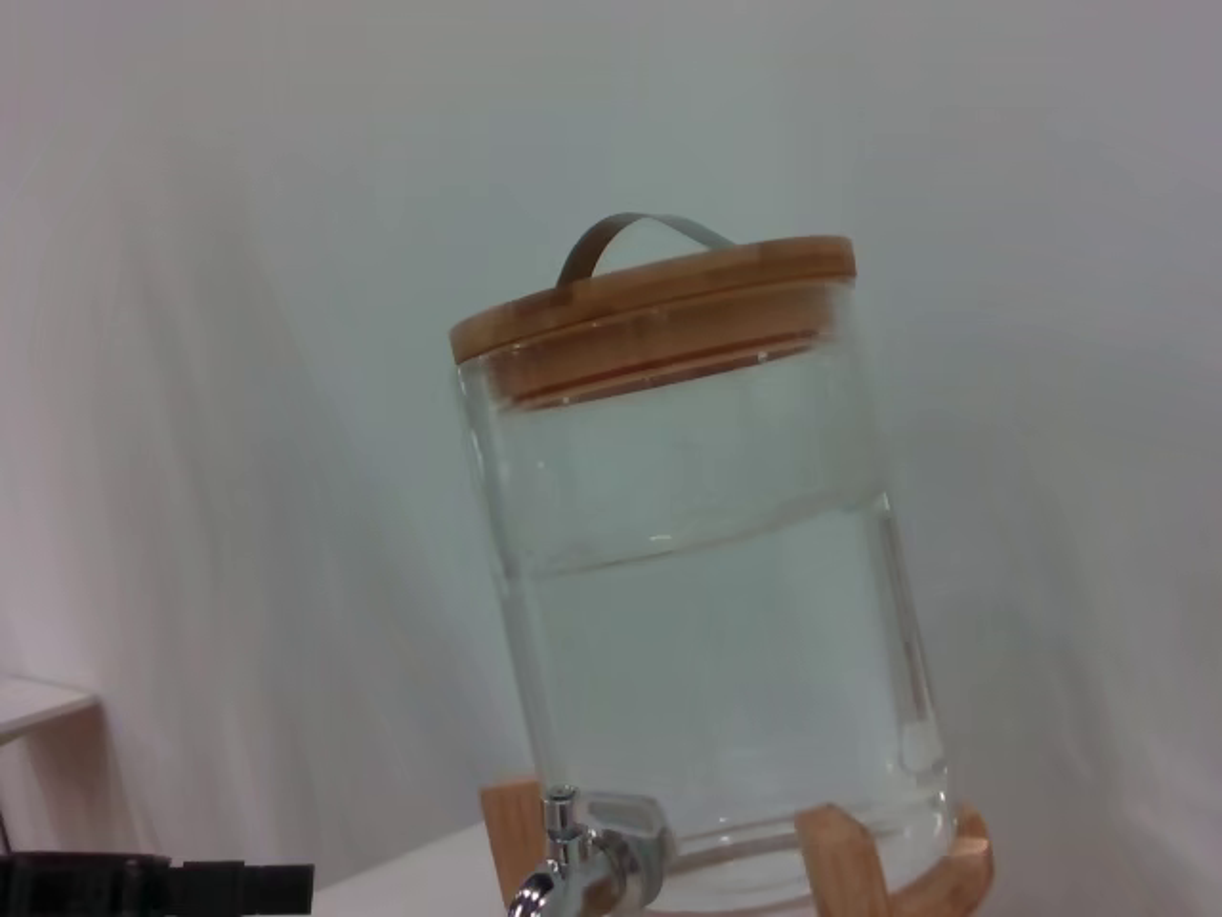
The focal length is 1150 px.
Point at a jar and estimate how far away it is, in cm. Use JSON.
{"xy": [715, 644], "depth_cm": 38.4}
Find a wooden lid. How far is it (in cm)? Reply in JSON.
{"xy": [690, 281], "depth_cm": 37.2}
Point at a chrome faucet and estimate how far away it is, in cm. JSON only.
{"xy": [600, 870], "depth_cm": 38.3}
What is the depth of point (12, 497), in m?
2.104
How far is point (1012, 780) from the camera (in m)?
0.544
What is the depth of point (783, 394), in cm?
38.9
